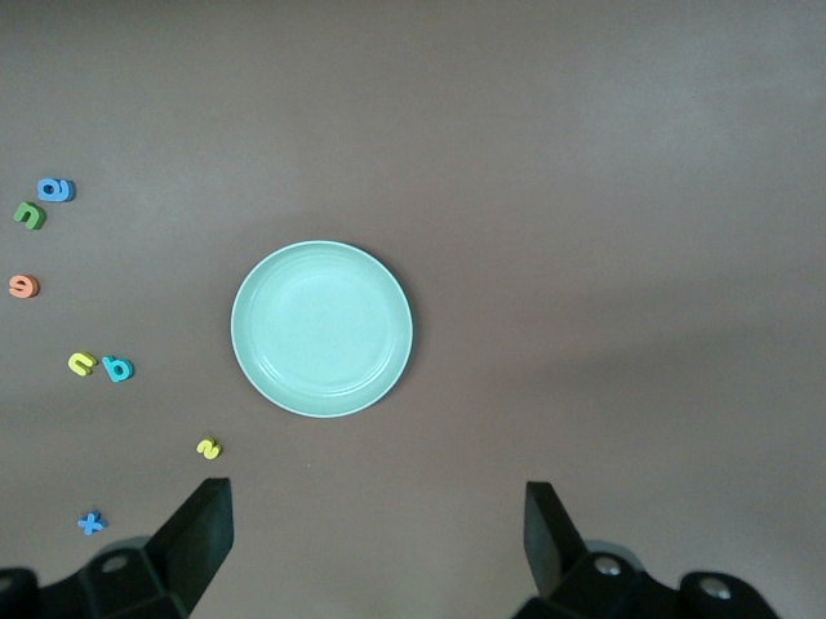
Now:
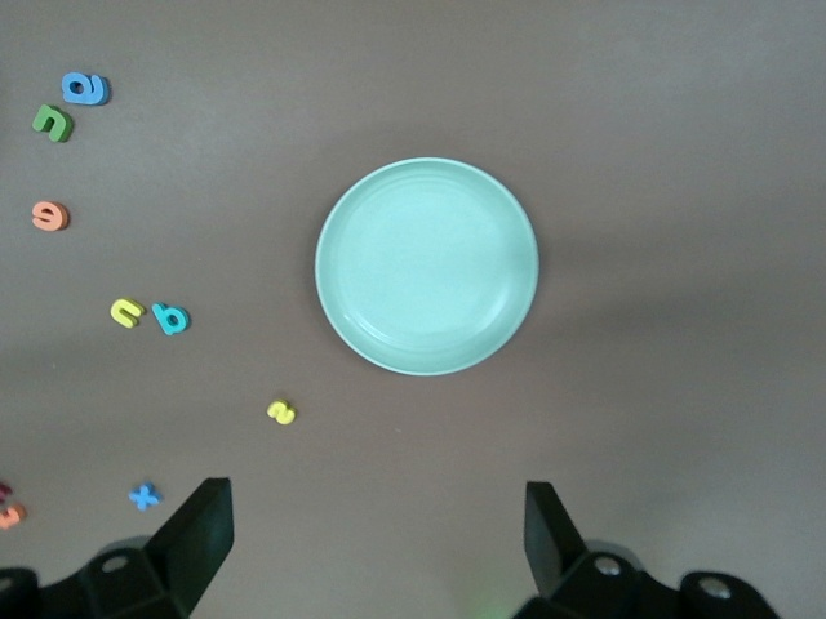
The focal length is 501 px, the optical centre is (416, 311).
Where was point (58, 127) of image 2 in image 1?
[33, 218]
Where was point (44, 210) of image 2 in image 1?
[19, 282]
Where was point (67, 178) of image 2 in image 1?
[39, 257]
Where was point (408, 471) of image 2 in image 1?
[318, 502]
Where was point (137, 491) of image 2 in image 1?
[85, 519]
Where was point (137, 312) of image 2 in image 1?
[90, 363]
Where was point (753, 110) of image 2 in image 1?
[585, 201]
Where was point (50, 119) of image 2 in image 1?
[27, 212]
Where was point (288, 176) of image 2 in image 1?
[212, 254]
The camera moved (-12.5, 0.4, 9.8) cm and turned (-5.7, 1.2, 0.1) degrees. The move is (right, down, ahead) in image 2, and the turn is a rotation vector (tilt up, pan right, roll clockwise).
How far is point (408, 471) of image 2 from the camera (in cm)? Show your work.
In image 1: (318, 502)
Lens distortion: small
Without the rotation = (318, 502) rotated by (5.7, -1.2, -0.1) degrees = (311, 448)
Shift in x = 311 − 408 = -97 px
Pixels from centre = 311 − 416 = -105 px
Depth = (focal length × move right − pixels from centre × move ahead) / shift = (501 × (-12.5) − (-105) × 9.8) / (-97) = (-6262.5 − (-1029)) / (-97) = -5233.5 / (-97) = 54.0 cm
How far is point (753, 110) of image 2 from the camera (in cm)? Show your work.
In image 1: (585, 201)
Lens distortion: small
Without the rotation = (585, 201) rotated by (5.7, -1.2, -0.1) degrees = (578, 148)
Shift in x = 578 − 753 = -175 px
Pixels from centre = 578 − 416 = 162 px
Depth = (focal length × move right − pixels from centre × move ahead) / shift = (501 × (-12.5) − 162 × 9.8) / (-175) = (-6262.5 − 1587.6) / (-175) = -7850.1 / (-175) = 44.9 cm
